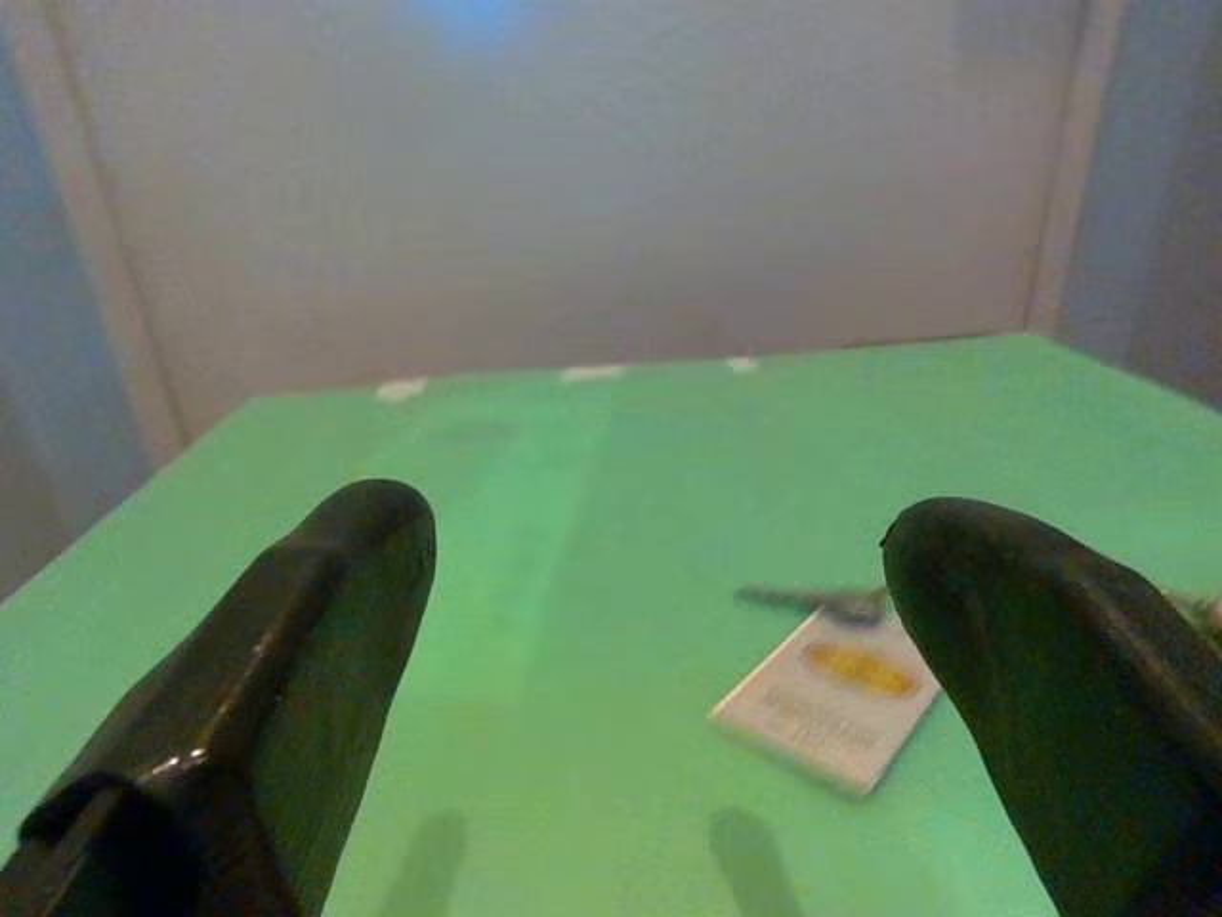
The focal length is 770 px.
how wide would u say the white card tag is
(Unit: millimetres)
Approximately 50 millimetres
